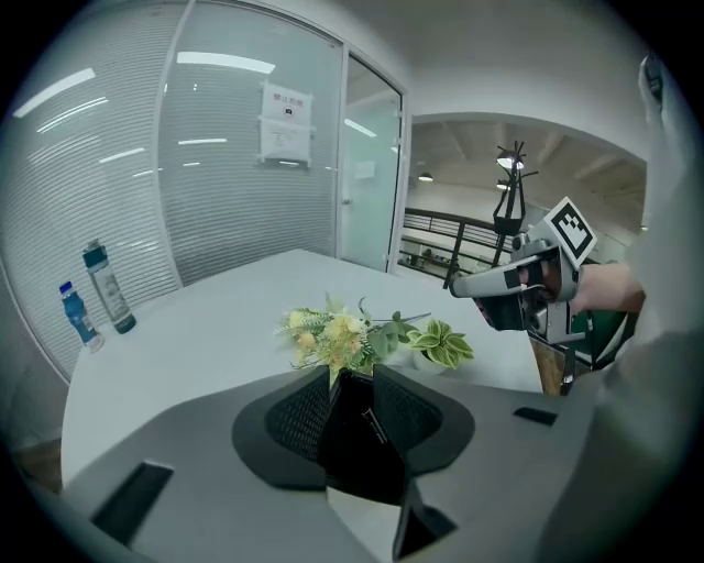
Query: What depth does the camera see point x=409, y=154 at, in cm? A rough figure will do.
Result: It's about 161 cm away.
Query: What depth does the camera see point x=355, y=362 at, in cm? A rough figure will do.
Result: It's about 23 cm away.
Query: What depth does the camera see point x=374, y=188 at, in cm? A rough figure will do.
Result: It's about 188 cm away.
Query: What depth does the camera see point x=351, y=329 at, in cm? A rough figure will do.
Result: It's about 25 cm away.
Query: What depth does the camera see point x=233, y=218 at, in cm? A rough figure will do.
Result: It's about 74 cm away.
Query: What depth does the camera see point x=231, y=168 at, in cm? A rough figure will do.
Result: It's about 63 cm away.
